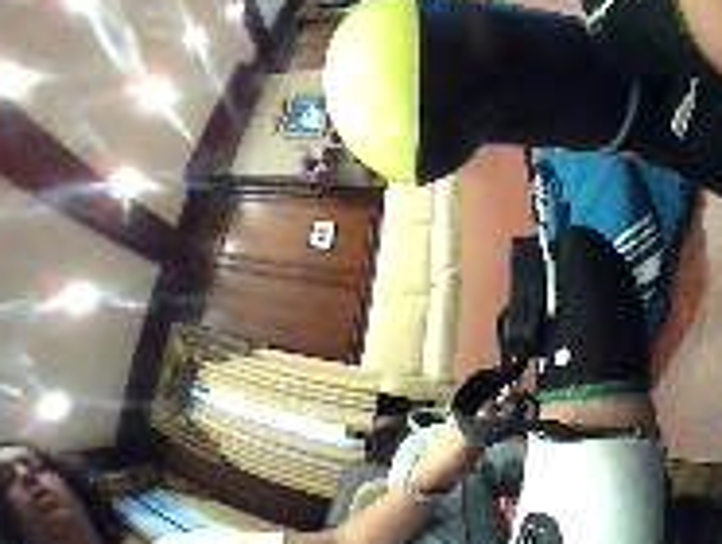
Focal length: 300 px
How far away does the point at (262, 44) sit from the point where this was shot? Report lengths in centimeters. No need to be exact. 459 cm
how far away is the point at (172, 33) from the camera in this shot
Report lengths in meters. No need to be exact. 2.87 m
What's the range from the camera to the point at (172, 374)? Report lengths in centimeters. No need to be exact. 369 cm
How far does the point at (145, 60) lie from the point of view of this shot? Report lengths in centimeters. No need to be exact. 270 cm
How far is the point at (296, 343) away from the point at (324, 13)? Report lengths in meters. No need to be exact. 6.29 m
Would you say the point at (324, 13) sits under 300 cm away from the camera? no
